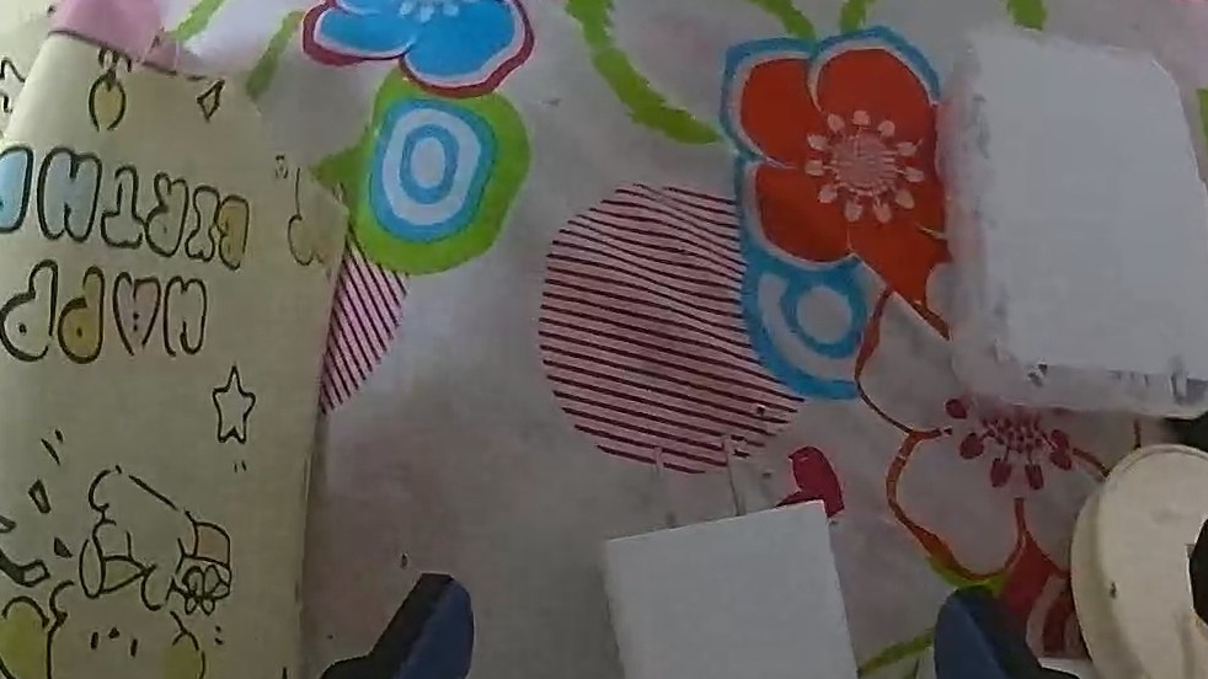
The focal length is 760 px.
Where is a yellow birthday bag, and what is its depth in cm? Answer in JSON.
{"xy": [111, 390], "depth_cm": 8.0}
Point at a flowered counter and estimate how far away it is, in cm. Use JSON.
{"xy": [637, 47], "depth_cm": 17.3}
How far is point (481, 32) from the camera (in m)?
0.175
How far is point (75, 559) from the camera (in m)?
0.070
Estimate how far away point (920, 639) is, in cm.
14.2
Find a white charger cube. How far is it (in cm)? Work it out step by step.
Location: (731, 650)
Edges: (624, 673), (848, 627)
Size in pixels = √((848 - 624)² + (673 - 627)²) = 229 px
Real size ≈ 3.8 cm
Distance = focal length × real size / size in pixels = 760 × 3.8 / 229 = 12.6 cm
